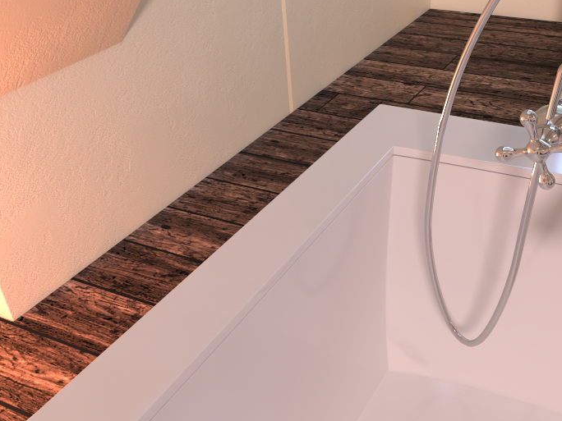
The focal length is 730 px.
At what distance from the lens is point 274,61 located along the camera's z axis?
267cm

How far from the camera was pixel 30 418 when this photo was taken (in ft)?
2.26

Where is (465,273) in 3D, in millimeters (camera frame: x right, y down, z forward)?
(291, 100, 1134)

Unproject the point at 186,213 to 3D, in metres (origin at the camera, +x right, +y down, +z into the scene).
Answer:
(-0.29, 0.01, 2.27)

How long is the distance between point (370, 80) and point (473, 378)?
213 centimetres

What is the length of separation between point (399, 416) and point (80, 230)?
3.81 ft

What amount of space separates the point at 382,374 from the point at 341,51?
2169 millimetres

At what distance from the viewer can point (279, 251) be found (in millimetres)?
887

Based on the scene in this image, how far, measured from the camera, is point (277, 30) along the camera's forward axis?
104 inches

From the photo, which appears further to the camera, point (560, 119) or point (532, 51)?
point (532, 51)

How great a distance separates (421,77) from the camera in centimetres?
313

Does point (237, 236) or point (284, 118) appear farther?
point (284, 118)

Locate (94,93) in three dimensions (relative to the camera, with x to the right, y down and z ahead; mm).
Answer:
(-481, -305, 1921)

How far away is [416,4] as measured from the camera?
12.5ft

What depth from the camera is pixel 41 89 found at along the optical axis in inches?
69.5

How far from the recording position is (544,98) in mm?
2861

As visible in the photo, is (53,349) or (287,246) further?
(53,349)

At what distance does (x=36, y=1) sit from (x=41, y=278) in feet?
2.49

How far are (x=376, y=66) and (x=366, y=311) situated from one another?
230 cm

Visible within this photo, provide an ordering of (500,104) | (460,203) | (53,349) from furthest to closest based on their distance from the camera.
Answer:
(500,104)
(53,349)
(460,203)

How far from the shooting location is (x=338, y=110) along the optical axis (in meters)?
2.88

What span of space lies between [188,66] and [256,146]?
50cm

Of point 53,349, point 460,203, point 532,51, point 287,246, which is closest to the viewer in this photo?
point 287,246
